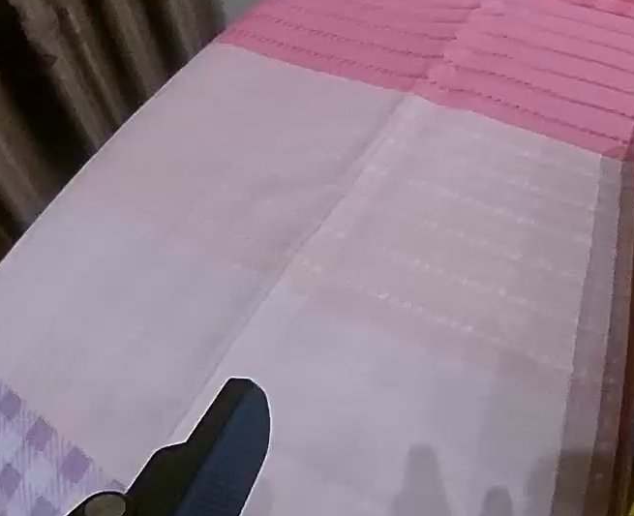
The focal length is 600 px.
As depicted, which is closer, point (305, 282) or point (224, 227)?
point (305, 282)

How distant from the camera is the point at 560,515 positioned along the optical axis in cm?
18.2

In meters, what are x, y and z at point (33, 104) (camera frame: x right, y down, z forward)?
(-0.384, -0.192, 0.706)

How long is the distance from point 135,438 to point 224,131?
172 mm

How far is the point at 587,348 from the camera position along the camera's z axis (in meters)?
0.215

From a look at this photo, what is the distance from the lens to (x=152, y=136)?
1.091 feet

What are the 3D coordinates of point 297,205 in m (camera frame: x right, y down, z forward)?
(-0.009, -0.025, 0.283)

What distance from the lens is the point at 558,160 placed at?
10.67 inches

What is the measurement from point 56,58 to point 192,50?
0.234 metres

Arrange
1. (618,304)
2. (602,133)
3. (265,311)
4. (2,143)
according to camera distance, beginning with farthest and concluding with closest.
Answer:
(2,143), (602,133), (265,311), (618,304)

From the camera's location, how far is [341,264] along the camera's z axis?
25.9 cm

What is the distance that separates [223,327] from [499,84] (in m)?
0.197

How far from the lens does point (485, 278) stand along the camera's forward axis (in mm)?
242

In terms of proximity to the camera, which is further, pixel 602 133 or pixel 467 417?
pixel 602 133

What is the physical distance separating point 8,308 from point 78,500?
0.113 m

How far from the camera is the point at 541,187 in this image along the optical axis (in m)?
0.263

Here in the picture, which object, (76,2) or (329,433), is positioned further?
(76,2)

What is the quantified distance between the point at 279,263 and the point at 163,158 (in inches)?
4.10

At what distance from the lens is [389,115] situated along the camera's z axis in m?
0.308

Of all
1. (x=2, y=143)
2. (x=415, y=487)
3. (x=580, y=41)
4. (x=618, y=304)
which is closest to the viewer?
(x=415, y=487)

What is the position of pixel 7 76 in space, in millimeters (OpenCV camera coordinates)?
(-401, -214, 654)

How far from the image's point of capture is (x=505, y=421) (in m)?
0.206

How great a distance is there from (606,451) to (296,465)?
11.4 cm
